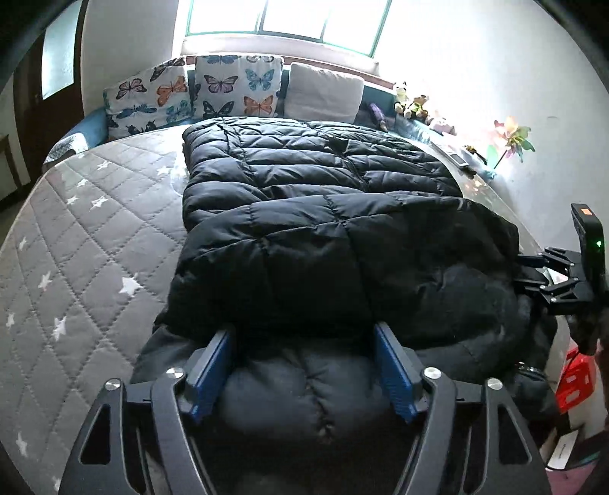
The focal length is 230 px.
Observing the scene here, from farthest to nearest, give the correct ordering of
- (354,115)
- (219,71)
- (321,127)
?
(354,115)
(219,71)
(321,127)

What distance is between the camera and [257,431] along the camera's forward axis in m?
0.083

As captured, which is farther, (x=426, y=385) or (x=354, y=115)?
(x=354, y=115)

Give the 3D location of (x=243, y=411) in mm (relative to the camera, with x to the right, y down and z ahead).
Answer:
(-28, 66, 88)

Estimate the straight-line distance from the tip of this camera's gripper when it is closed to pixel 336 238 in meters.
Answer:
0.052

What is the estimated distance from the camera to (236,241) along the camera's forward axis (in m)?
0.125

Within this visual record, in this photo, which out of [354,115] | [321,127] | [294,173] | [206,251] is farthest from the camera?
[354,115]

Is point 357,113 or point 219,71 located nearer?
point 219,71

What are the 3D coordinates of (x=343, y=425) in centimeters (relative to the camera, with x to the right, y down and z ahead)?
(1.8, 7.5, 8.9)

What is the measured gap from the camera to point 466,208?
0.575ft

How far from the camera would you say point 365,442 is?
0.085m

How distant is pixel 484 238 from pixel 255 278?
20.3 cm

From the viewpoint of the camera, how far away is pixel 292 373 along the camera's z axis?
0.362ft

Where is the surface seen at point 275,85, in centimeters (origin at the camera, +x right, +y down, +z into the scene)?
(-20.1, -123.6, 129.8)

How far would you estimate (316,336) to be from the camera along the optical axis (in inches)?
5.13

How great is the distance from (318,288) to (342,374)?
0.048 metres

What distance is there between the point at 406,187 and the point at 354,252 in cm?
20.8

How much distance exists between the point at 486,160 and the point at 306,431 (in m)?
1.744

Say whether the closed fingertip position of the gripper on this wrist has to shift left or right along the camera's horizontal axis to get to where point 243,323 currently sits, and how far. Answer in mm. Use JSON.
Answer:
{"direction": "left", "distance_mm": 34}

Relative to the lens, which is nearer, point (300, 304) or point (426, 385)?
point (426, 385)

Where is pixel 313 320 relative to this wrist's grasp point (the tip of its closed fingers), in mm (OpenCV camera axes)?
(5, -3, -3)

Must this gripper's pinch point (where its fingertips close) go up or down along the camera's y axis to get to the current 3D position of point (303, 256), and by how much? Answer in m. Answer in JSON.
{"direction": "up", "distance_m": 0.038}

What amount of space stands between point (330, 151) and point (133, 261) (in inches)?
11.00

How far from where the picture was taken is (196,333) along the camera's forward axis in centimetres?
12.0

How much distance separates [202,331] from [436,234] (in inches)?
6.91

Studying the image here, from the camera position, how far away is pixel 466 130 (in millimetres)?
1250

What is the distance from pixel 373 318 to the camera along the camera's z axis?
13.3cm
